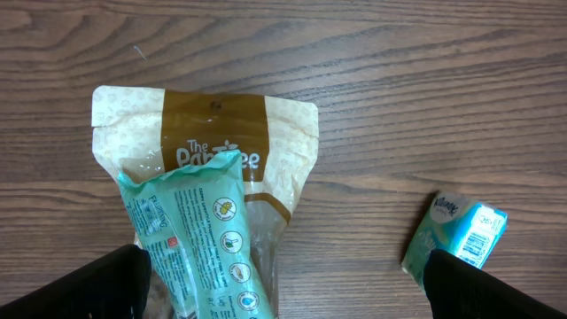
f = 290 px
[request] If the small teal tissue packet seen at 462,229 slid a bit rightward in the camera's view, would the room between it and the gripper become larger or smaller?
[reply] larger
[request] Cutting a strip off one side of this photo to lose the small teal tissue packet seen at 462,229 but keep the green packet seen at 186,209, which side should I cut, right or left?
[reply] right
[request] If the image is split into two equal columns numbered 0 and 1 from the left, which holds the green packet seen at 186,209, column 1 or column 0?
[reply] column 0
